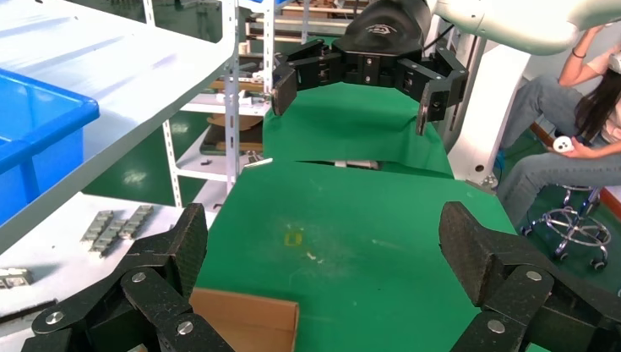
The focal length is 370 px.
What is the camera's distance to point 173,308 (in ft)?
0.299

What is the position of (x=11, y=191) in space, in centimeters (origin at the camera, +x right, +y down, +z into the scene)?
(-22.7, 1.2, 26.8)

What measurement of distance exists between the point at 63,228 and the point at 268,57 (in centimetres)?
89.8

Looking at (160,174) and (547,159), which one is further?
(160,174)

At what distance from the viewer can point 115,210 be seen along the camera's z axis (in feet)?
2.941

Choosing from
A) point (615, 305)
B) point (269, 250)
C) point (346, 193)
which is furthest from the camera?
point (346, 193)

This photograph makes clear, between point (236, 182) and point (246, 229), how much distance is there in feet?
0.581

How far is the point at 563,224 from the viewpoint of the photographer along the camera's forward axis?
2.062m

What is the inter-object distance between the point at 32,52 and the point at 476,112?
6.097ft

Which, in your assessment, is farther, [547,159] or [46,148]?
[547,159]

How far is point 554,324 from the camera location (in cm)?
9.8

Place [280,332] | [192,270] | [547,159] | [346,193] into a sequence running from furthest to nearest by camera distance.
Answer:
1. [547,159]
2. [346,193]
3. [280,332]
4. [192,270]

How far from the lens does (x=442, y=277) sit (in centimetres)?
65.4

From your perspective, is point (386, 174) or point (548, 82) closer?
point (386, 174)

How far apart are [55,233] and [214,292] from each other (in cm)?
52.2

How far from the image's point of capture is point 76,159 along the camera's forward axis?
338mm

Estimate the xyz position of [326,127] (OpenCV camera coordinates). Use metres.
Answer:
(0.060, -0.186, 1.430)

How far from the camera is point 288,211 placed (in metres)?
0.781

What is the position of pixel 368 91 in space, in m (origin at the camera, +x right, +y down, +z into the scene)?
(0.232, -0.335, 1.494)

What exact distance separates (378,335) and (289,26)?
2.184 meters

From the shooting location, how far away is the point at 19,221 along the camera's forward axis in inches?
11.07

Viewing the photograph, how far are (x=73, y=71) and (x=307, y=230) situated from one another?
1.551 ft

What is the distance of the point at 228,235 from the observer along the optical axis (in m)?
0.700
